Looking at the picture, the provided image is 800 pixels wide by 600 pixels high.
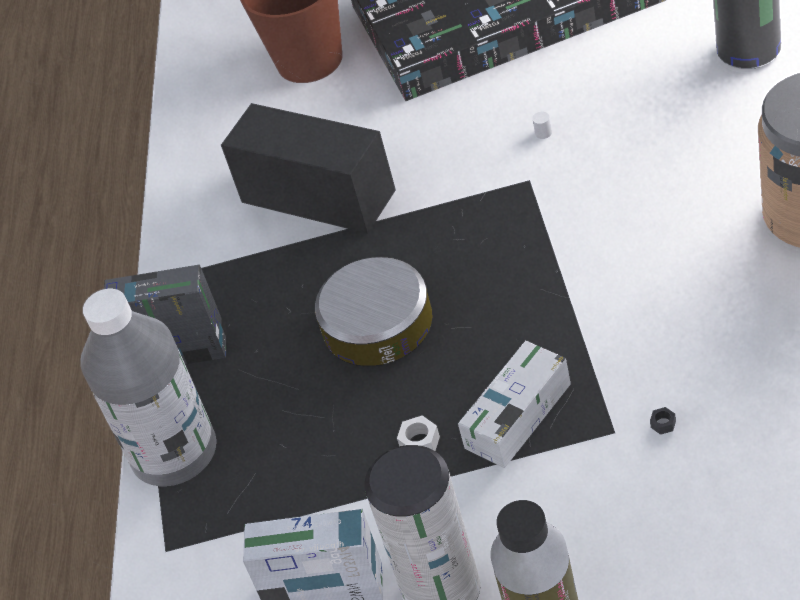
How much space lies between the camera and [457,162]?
147.3 centimetres

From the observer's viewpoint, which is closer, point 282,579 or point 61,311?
point 282,579

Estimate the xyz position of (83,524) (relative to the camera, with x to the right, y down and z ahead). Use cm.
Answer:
(-42.7, 30.3, 243.4)

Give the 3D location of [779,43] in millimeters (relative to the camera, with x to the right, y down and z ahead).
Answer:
(310, -209, 1473)

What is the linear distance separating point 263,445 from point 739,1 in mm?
513

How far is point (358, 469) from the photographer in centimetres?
128.6

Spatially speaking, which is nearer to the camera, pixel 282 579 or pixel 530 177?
pixel 282 579

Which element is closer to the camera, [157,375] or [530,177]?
[157,375]

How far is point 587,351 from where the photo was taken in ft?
4.32

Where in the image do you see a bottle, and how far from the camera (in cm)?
[145, 392], 123.2 cm

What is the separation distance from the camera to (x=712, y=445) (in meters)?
1.24

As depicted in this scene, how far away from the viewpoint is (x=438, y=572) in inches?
45.02

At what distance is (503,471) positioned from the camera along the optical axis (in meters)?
1.26

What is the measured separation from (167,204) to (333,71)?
19.4 cm

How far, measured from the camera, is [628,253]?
1373mm

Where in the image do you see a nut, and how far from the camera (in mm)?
[663,426], 1251 mm

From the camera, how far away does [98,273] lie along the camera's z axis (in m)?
2.74

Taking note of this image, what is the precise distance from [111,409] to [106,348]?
5.2 cm

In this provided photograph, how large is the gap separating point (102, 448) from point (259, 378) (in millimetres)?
1204
